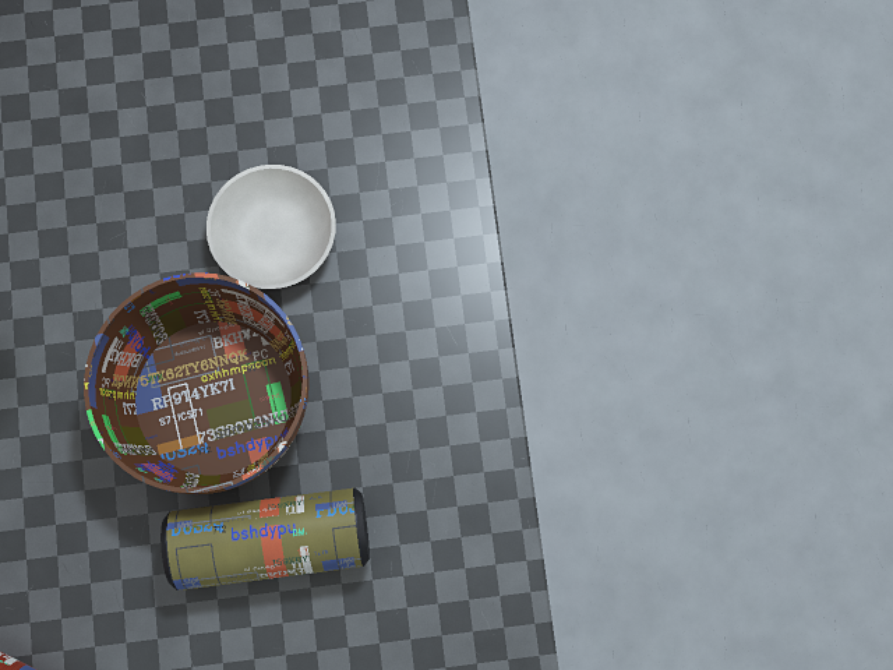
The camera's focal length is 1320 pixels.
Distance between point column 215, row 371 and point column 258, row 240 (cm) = 10.1
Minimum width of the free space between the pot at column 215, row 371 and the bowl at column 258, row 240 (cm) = 1.3
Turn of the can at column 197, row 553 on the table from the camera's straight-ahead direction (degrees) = 82
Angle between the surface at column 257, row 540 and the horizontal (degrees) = 5
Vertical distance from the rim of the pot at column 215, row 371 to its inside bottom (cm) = 6.9
